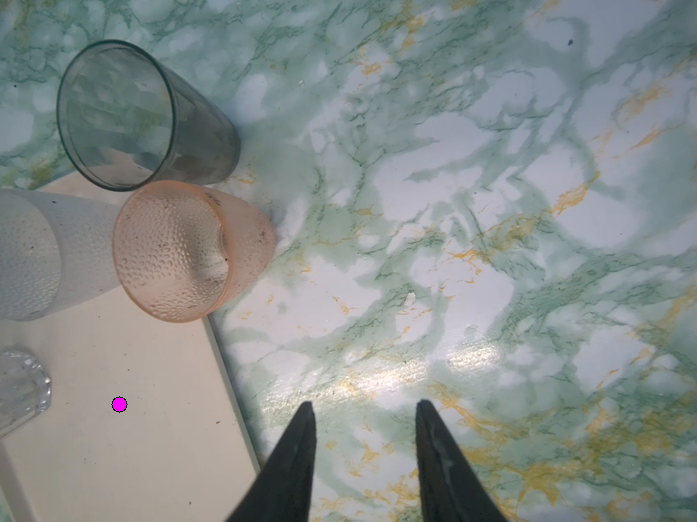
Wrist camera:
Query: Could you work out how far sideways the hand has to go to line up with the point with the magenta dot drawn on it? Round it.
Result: Left 22 centimetres.
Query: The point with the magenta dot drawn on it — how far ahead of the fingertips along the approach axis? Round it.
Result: 12 centimetres.
